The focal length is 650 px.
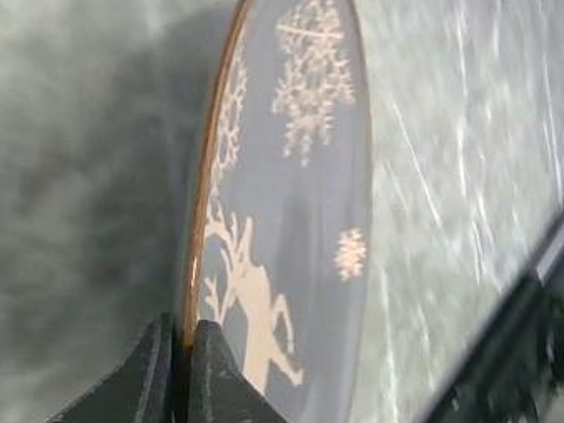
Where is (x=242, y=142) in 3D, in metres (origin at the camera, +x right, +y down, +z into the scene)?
(-0.012, -0.019, 0.183)

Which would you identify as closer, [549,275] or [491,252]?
[491,252]

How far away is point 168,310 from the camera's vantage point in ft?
0.799

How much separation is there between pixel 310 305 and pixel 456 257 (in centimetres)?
16.1

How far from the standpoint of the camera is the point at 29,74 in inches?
8.13

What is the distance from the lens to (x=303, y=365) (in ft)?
0.865

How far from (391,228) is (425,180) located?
0.140ft

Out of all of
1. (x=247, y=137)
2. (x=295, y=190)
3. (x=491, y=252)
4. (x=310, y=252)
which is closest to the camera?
(x=247, y=137)

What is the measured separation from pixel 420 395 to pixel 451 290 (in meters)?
0.067

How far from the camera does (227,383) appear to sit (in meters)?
0.099

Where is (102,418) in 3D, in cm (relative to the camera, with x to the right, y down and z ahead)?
(-2.4, 2.8, 8.4)

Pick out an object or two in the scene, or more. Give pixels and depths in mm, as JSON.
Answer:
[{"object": "plate", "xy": [296, 169], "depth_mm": 246}]

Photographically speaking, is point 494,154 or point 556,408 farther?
point 556,408

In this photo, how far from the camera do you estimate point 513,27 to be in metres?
0.464

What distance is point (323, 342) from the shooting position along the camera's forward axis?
0.915 feet

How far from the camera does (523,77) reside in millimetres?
474

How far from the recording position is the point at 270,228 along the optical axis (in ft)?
0.744

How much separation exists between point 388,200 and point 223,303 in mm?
186
